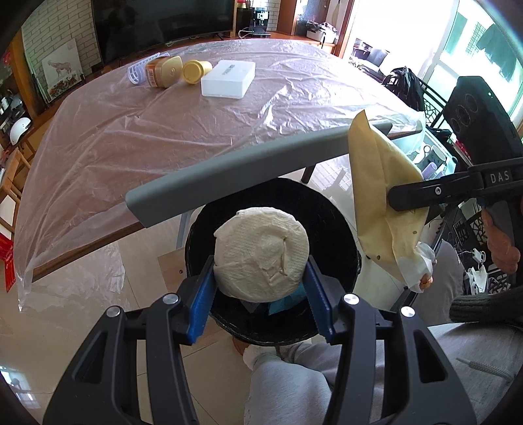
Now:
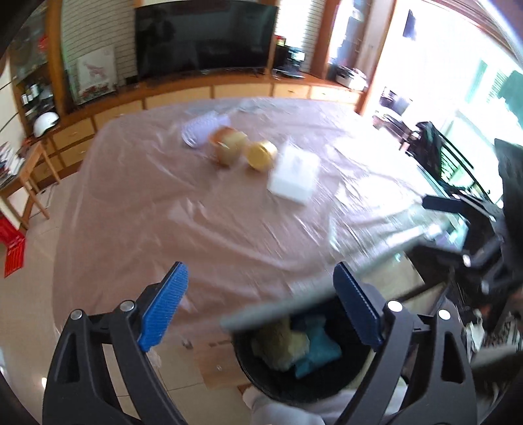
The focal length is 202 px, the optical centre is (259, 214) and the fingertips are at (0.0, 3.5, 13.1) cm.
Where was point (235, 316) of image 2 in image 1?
[141, 189]
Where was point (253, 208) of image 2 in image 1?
[184, 109]
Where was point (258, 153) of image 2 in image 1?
[191, 67]
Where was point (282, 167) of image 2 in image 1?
[213, 72]
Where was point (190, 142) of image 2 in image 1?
[134, 80]
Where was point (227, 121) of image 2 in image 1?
[166, 55]
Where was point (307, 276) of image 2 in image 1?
[233, 150]
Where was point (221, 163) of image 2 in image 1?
[160, 86]
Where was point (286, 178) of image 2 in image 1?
[215, 79]
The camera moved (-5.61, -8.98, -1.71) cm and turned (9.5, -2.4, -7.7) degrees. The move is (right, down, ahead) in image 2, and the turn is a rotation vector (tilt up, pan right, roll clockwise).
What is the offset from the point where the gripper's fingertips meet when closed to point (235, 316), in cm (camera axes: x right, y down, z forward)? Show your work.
Same point in image 1: (141, 189)
Lens distortion: too large to triangulate
Depth ≈ 14.7 cm
Right of the camera ≈ -2.0 cm
Down from the camera ≈ 8.2 cm
From the fingertips = (right, down, depth) − fingertips = (-2.0, 8.2, 14.7) − (0.0, 3.5, 13.1) = (-2.0, 4.7, 1.6) cm
Is that point where the fingertips would close? no
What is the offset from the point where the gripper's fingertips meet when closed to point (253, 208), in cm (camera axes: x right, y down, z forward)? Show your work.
Same point in image 1: (184, 109)
Lens distortion: too large to triangulate
Depth ≈ 23.7 cm
Right of the camera = (x − centre x) × depth ÷ focal length = (253 − 259) × 23.7 ÷ 202 = -0.7 cm
Down from the camera = (y − centre y) × depth ÷ focal length = (208 − 214) × 23.7 ÷ 202 = -0.7 cm
From the fingertips = (right, down, depth) − fingertips = (-0.7, -0.7, 23.7) − (0.0, 3.5, 13.1) = (-0.7, -4.2, 10.6) cm
Is that point where the fingertips would close? no
